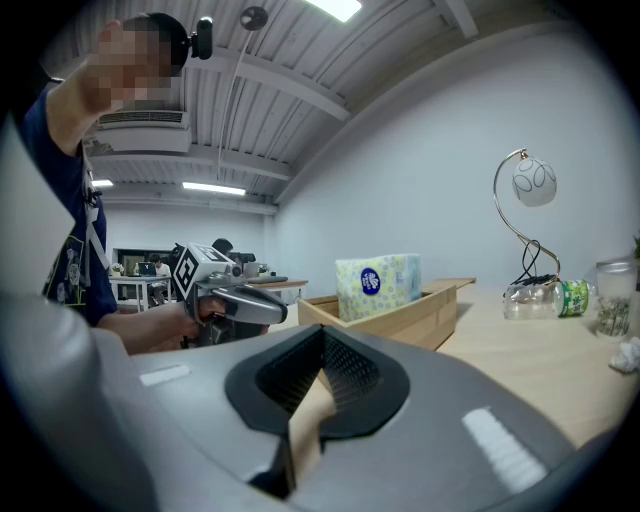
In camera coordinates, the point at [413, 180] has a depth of 98.5 centimetres.
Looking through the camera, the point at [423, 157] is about 89.7 centimetres away.
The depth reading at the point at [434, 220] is 89.1 centimetres.
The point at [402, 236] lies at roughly 109.3 centimetres from the camera.
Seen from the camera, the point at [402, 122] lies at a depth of 98.7 centimetres.
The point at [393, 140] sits 109.0 centimetres from the camera.
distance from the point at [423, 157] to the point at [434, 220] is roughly 49.7 centimetres
